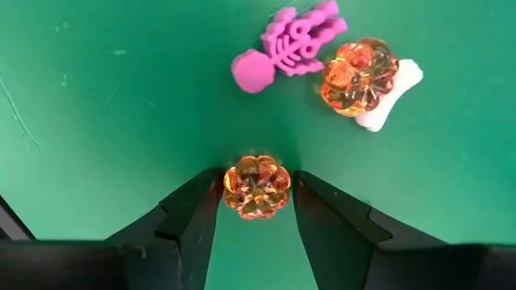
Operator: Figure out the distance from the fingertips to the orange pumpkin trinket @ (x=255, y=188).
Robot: Something like 17 millimetres.
